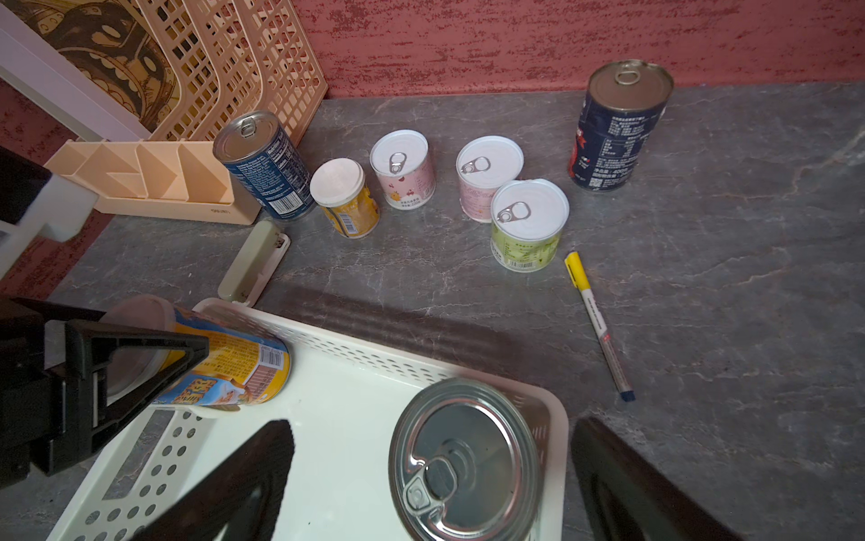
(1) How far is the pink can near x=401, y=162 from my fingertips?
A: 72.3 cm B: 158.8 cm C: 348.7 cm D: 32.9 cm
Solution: D
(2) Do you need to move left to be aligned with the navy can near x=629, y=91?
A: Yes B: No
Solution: B
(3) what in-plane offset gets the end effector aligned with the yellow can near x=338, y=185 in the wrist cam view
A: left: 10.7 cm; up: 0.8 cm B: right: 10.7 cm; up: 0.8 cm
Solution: A
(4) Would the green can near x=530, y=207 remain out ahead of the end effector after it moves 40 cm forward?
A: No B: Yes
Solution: A
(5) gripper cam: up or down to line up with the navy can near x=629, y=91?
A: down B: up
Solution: B
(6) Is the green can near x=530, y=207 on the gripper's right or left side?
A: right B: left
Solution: A
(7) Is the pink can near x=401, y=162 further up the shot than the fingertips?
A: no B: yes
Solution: B
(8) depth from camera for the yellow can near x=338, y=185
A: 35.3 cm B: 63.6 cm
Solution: A
